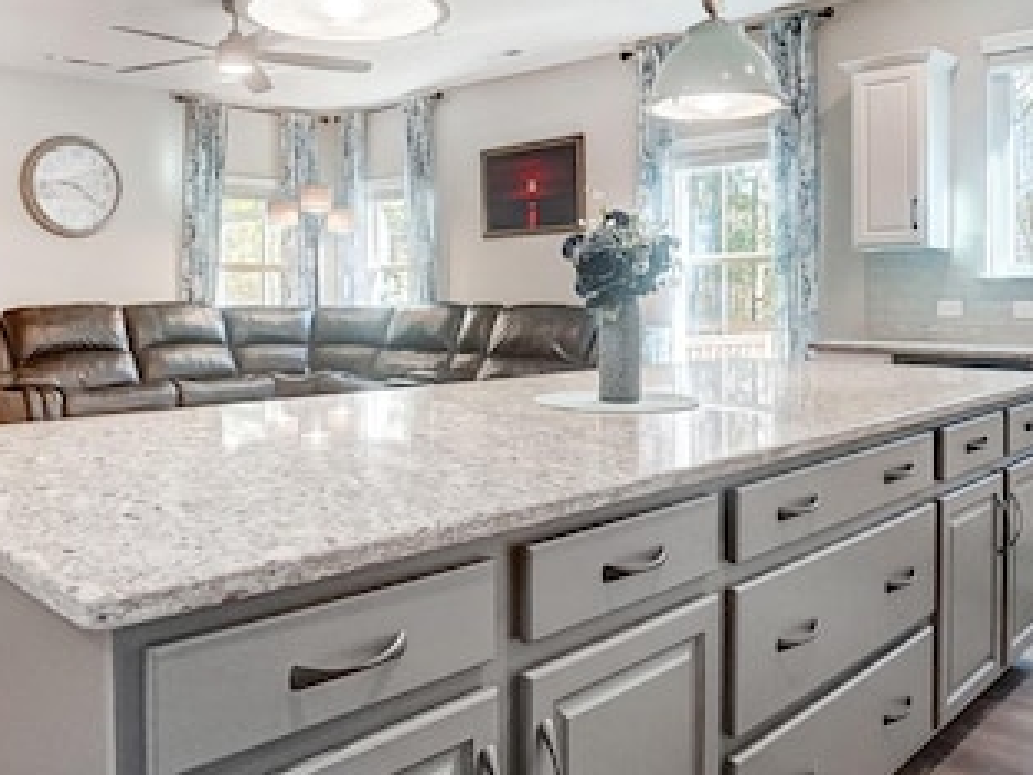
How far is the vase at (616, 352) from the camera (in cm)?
227.1
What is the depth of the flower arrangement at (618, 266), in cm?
216.8
